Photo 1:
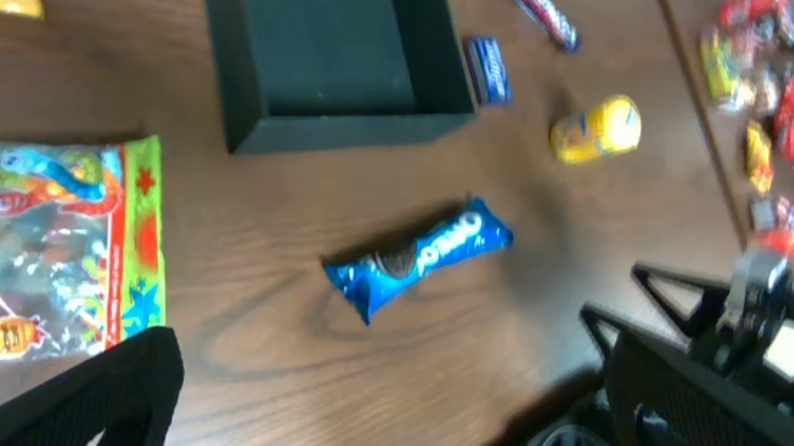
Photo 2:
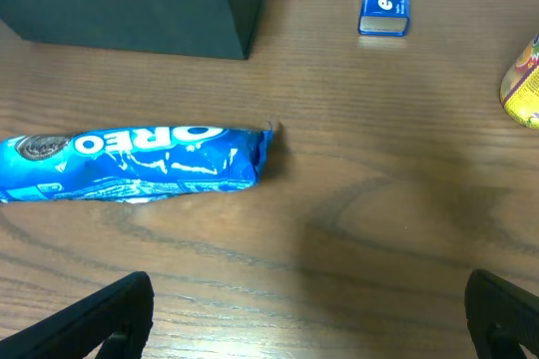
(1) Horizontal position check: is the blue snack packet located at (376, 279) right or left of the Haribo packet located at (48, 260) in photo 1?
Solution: right
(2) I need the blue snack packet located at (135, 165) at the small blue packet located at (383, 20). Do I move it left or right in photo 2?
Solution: right
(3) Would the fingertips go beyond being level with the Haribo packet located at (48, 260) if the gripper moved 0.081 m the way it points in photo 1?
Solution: No.
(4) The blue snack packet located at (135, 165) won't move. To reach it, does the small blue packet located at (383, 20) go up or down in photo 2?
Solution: down
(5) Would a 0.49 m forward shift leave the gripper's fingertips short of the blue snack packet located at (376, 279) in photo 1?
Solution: No.
